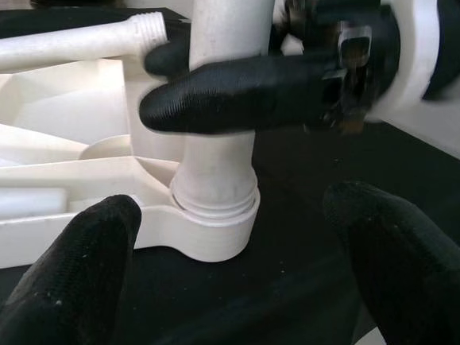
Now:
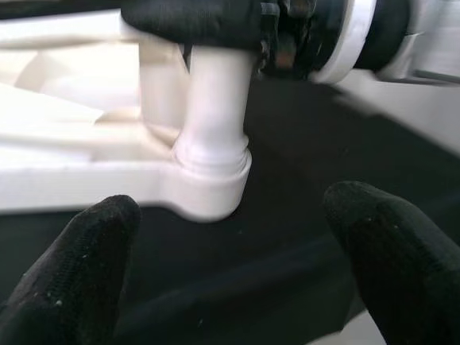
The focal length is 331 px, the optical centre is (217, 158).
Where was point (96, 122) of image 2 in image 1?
[81, 158]
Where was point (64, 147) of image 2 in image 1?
[47, 192]
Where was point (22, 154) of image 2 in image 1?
out of view
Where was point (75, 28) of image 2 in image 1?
[52, 47]
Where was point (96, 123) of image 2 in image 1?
[82, 159]
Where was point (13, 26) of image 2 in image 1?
out of view
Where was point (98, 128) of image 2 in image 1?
[85, 165]
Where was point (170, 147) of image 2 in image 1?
[167, 184]
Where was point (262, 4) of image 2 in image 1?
moved
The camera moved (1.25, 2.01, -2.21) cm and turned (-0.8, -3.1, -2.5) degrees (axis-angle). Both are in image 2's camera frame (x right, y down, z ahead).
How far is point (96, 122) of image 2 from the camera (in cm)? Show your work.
In image 1: (81, 158)
Lens distortion: small
Corrected for the turn = (81, 158) rotated by (0.8, 3.1, 2.5) degrees = (102, 148)
Disparity in y = 148 - 122 = 26 px
Pixels from centre = 148 - 158 = -10 px
Depth = (focal length × move down - pixels from centre × move ahead) / disparity = (331 × 2.01 - (-10) × (-2.21)) / 26 = (665.31 - 22.1) / 26 = 643.21 / 26 = 24.7 cm
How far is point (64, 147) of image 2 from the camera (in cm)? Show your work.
In image 1: (47, 192)
Lens distortion: small
Corrected for the turn = (47, 192) rotated by (0.8, 3.1, 2.5) degrees = (68, 180)
Disparity in y = 180 - 147 = 33 px
Pixels from centre = 180 - 158 = 22 px
Depth = (focal length × move down - pixels from centre × move ahead) / disparity = (331 × 2.01 - 22 × (-2.21)) / 33 = (665.31 - (-48.62)) / 33 = 713.93 / 33 = 21.6 cm
